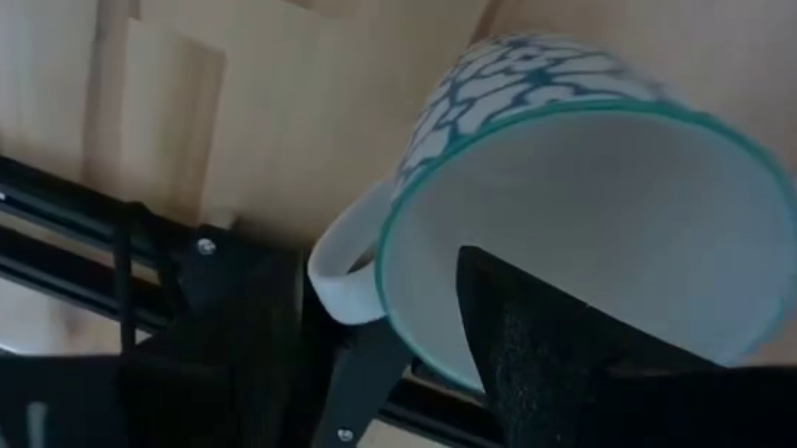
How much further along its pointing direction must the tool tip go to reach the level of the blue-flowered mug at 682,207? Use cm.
1.4 centimeters
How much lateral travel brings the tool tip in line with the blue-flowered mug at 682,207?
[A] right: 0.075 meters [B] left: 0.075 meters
[A]
